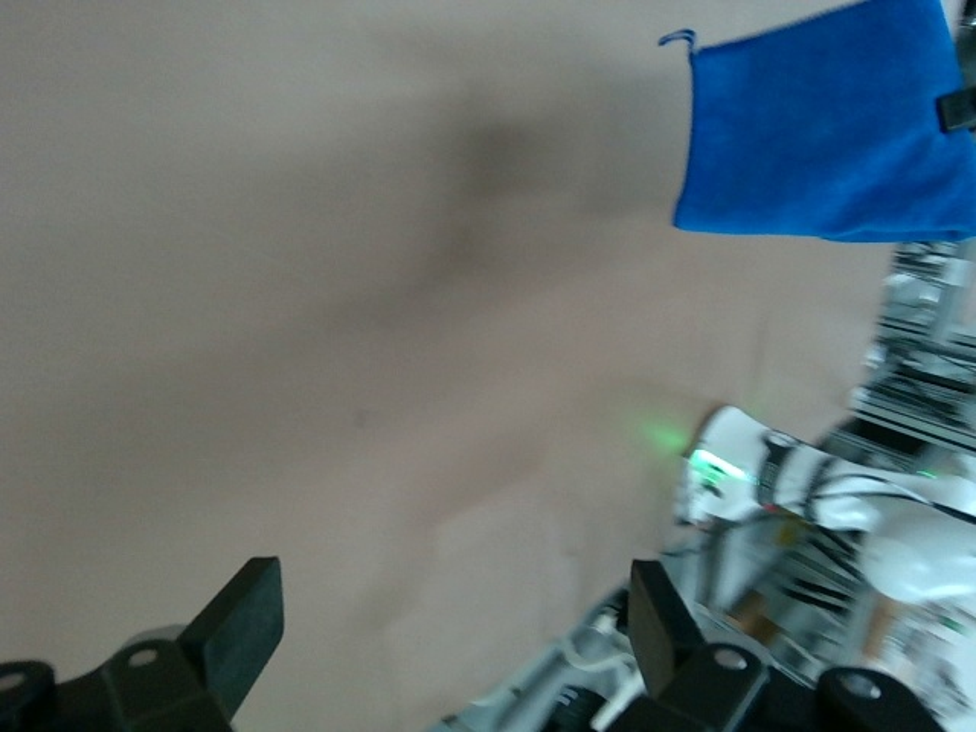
Right now, the bright blue towel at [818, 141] is 393mm from the gripper tips.
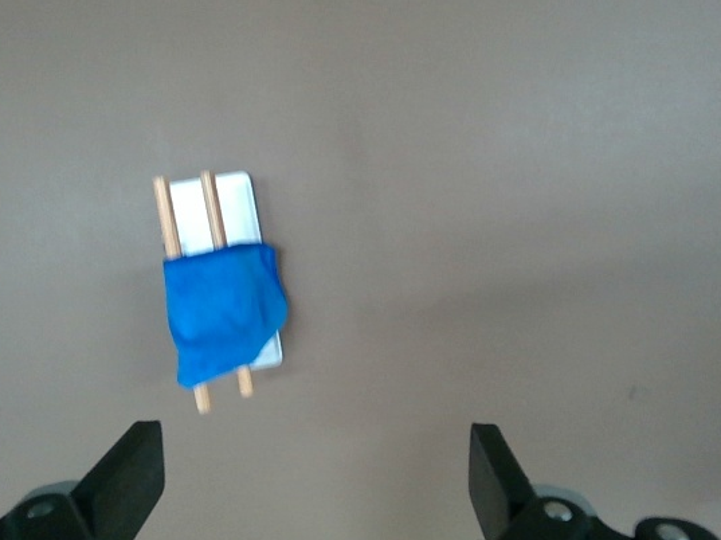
Right now, the bright blue towel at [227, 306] is 401mm from the gripper tips.
